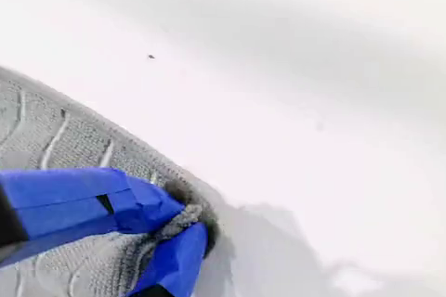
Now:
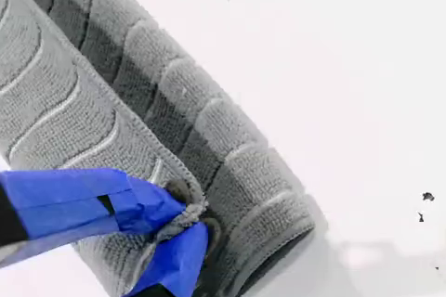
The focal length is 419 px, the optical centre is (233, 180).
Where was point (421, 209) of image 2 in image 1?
out of view
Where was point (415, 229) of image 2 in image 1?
out of view
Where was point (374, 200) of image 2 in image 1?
out of view
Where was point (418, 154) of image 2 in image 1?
out of view
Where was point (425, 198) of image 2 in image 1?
out of view
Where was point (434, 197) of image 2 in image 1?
out of view
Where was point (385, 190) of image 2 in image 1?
out of view
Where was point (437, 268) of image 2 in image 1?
out of view
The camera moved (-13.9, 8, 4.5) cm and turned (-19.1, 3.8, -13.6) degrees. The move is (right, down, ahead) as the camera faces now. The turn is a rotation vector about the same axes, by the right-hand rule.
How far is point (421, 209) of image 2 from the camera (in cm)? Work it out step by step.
Same point in image 1: out of view, so can't triangulate
Estimated depth ≈ 16.3 cm
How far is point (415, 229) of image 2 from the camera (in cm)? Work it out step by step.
Same point in image 1: out of view, so can't triangulate
Estimated depth ≈ 16.5 cm
